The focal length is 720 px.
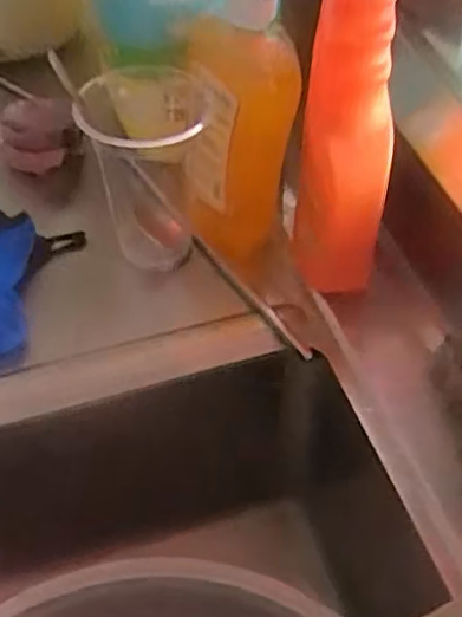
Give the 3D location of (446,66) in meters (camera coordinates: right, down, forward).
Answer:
(0.140, -0.154, 0.506)

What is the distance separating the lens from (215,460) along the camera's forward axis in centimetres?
60.1

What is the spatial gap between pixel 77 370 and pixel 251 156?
19.3 centimetres

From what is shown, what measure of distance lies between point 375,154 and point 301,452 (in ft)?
0.79

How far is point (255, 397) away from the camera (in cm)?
55.7

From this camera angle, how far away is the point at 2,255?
0.51 metres

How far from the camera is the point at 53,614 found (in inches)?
19.59

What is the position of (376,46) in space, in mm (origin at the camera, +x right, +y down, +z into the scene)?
(77, -136, 413)

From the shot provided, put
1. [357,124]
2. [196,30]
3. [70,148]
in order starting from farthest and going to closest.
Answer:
[70,148] → [196,30] → [357,124]

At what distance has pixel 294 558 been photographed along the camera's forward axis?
633 millimetres

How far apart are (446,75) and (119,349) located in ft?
0.92

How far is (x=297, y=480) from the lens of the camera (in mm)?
599

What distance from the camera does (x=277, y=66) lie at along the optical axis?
1.508ft

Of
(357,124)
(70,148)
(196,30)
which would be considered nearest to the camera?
(357,124)

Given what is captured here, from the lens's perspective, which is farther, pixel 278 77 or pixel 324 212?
pixel 324 212

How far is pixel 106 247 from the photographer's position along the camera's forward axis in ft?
1.85

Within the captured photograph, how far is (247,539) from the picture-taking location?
633 mm

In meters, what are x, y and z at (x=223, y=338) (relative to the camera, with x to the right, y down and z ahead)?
(-0.005, 0.023, 0.502)

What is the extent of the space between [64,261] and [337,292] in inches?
8.16

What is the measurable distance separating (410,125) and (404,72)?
38 millimetres

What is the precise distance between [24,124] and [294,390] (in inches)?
12.00

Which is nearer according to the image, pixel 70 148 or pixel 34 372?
pixel 34 372
